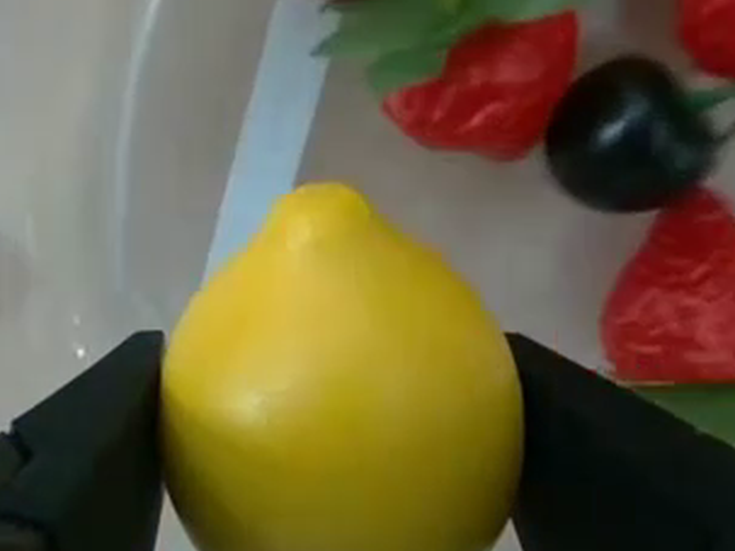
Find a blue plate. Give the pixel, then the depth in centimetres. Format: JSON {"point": null, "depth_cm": null}
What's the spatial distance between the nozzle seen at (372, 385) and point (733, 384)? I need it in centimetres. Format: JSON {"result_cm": null}
